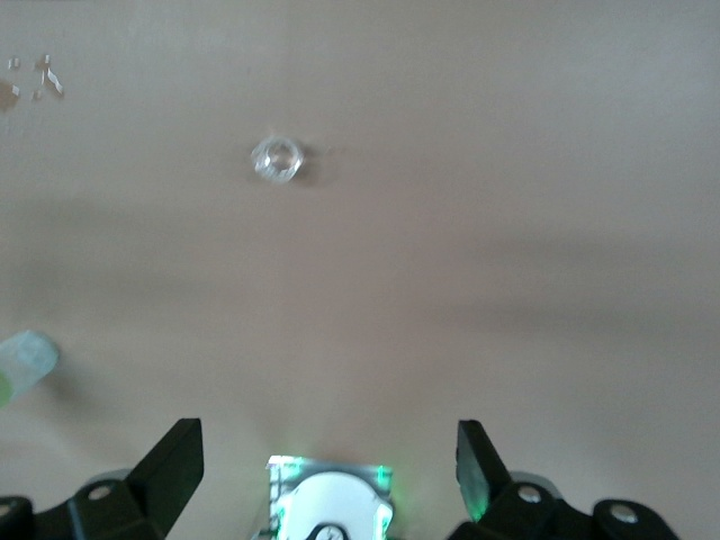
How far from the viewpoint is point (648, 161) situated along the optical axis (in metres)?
0.514

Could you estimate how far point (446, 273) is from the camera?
0.574m

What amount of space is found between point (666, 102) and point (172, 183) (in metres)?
0.598

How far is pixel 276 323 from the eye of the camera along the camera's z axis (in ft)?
2.009

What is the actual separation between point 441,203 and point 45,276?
556mm

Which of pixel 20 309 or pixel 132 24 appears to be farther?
pixel 20 309

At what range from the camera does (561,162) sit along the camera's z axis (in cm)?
51.9

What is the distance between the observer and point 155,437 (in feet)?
2.265

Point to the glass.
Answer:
(275, 159)

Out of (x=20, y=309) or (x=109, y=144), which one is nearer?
(x=109, y=144)

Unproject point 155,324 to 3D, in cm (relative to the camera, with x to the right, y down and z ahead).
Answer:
(-29.8, 7.6, 62.3)

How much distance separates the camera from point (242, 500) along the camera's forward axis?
2.387ft

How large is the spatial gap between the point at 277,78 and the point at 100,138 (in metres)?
0.238

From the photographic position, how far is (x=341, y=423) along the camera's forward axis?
26.17 inches

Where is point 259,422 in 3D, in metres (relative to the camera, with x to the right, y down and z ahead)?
(-0.161, 0.233, 0.672)

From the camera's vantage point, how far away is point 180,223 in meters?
0.570

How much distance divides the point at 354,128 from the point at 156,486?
18.34 inches

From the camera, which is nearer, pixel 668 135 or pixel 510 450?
pixel 668 135
